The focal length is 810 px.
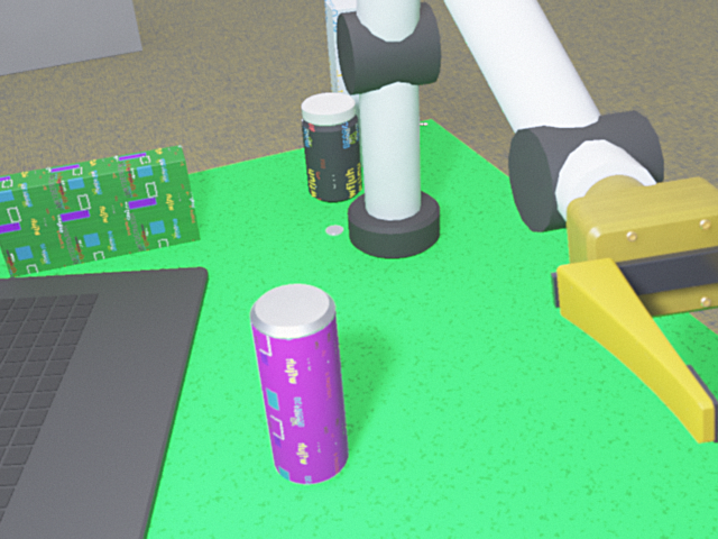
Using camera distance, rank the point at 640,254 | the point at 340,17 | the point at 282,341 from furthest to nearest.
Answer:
the point at 340,17 → the point at 282,341 → the point at 640,254

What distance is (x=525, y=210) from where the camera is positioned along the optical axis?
1.788ft

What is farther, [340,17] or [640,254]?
[340,17]

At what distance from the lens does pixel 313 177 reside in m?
0.867

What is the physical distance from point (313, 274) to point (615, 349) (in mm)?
451

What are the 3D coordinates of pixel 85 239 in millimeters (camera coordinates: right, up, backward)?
(-267, 29, -794)

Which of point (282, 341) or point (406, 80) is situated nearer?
point (282, 341)

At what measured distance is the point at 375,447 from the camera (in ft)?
1.891

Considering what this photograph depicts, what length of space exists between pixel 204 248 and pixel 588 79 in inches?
88.65

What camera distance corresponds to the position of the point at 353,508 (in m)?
0.532

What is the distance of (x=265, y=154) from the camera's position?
7.911ft

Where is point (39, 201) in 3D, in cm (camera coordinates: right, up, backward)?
(-29.8, 6.3, -76.1)

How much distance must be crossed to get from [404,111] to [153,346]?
0.295m

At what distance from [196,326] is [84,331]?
9.4 centimetres

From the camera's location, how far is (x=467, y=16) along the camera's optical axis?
542 millimetres

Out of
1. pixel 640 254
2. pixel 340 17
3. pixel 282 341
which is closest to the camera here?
pixel 640 254

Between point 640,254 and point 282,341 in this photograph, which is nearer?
point 640,254

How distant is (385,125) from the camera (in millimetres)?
721

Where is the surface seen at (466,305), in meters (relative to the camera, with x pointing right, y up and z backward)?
(0.094, -0.032, -0.711)

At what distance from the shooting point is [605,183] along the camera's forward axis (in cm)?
45.4

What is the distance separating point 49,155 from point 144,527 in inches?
86.53

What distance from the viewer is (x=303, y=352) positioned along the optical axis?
48.4 cm

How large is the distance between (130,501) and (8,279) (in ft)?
1.083
